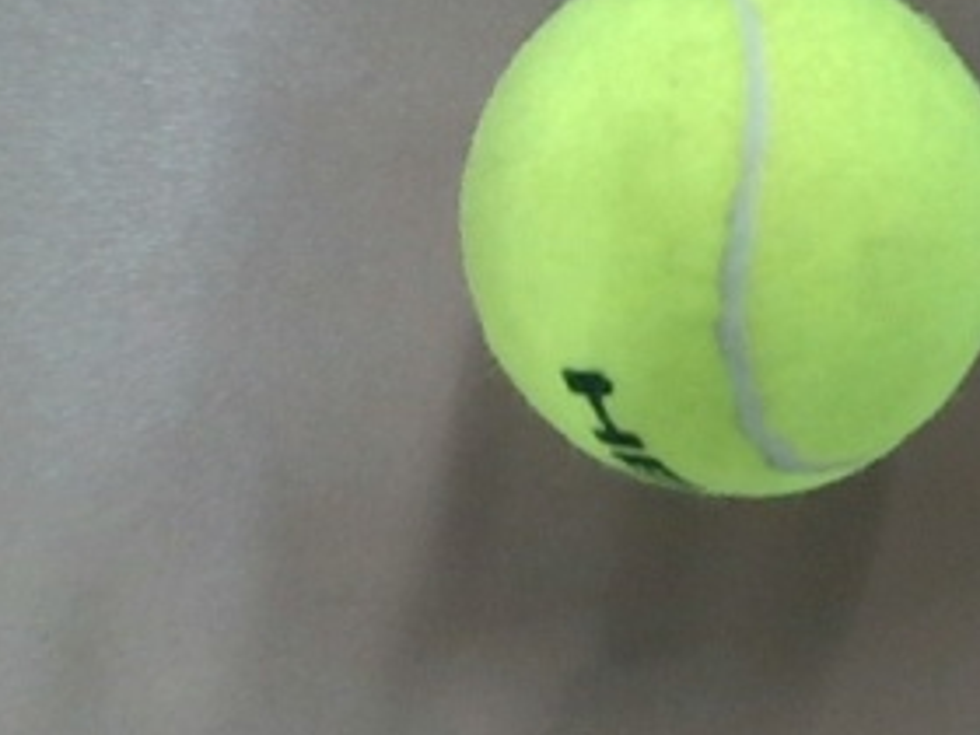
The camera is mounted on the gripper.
Q1. How wide is the yellow-green tennis ball at (740,208), for grasping purposes?
A1. approximately 55 mm

Q2. How much distance separates the camera from the yellow-green tennis ball at (740,208)?
A2. approximately 122 mm

